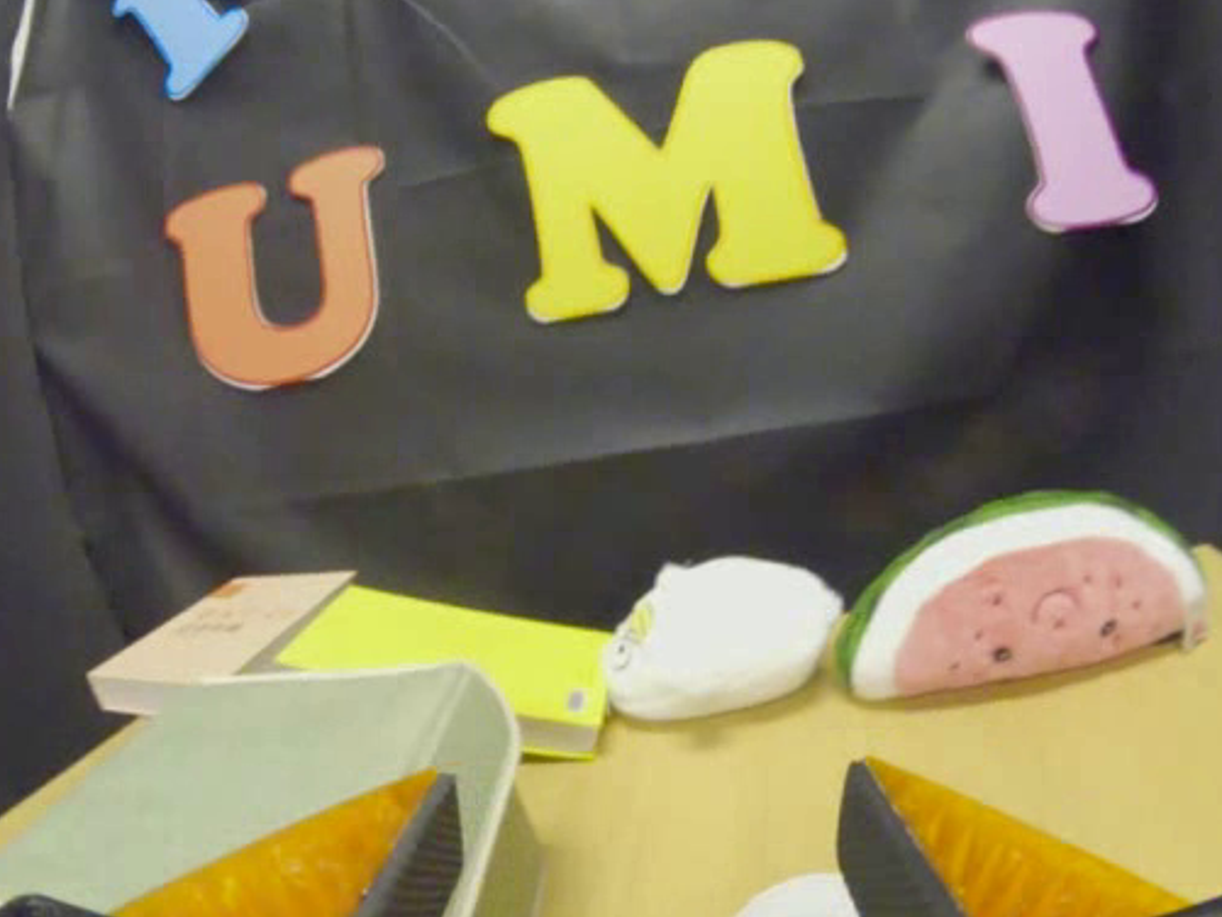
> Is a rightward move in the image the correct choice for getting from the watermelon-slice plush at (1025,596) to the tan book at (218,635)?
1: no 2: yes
1
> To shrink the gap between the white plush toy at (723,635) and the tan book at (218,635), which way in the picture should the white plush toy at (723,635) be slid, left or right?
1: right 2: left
2
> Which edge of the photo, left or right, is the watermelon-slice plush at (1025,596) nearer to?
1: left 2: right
2
